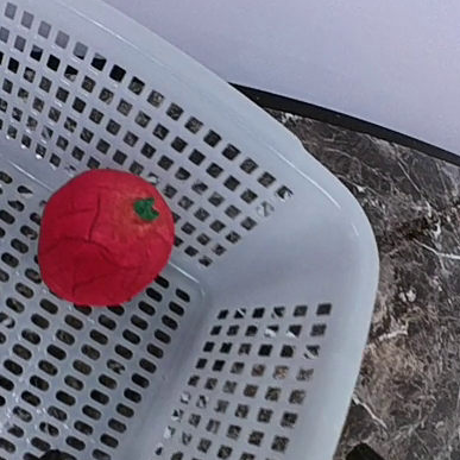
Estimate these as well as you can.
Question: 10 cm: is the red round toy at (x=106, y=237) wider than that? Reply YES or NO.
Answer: NO

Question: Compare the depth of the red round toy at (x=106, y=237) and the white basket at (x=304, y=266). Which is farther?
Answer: the white basket

